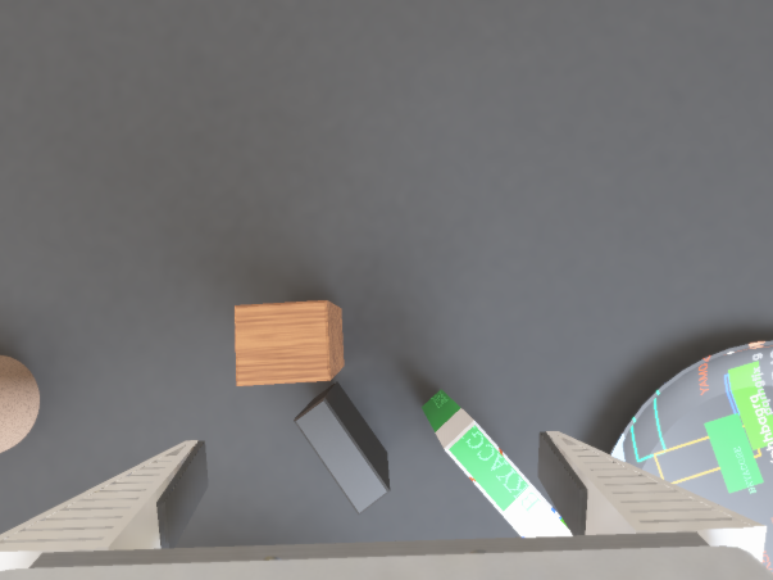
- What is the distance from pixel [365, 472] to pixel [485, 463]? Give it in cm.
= 4.3
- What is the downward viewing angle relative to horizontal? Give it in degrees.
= 85
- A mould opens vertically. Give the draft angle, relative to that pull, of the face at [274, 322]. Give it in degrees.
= 90
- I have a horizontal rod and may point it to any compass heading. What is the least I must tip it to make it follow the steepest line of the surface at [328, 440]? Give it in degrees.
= 0
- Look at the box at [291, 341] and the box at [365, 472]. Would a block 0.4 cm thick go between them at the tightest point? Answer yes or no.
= yes
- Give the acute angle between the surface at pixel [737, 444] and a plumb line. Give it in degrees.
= 90
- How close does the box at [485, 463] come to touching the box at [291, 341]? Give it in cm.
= 3.9
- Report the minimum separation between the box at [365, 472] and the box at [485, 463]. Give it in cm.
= 2.3
